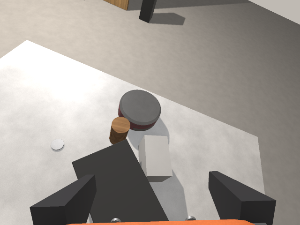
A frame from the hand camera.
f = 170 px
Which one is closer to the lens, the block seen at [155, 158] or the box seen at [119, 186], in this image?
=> box
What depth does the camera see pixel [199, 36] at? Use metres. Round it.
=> 2.13
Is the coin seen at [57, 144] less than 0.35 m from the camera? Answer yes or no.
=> yes
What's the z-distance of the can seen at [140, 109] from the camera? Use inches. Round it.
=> 13
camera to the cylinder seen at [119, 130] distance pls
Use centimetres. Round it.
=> 26
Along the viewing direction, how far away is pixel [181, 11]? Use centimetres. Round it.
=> 238
